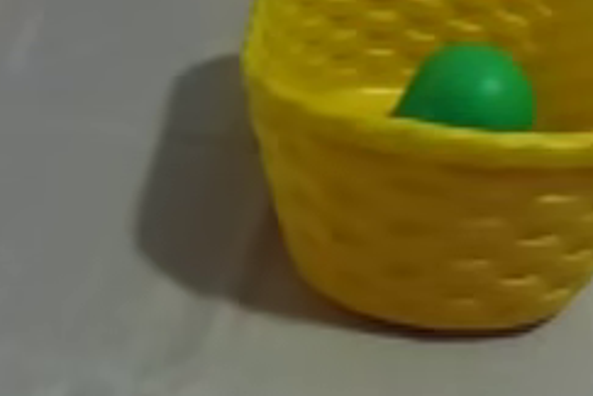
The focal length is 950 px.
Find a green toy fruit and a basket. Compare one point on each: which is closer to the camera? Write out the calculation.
Green toy fruit: pixel (469, 91), depth ≈ 47.7 cm
Basket: pixel (452, 226), depth ≈ 35.9 cm
Compare the depths: 35.9 < 47.7
Closer to the camera: basket
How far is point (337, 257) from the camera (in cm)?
39.4
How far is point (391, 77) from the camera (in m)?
0.575
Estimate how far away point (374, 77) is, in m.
0.574
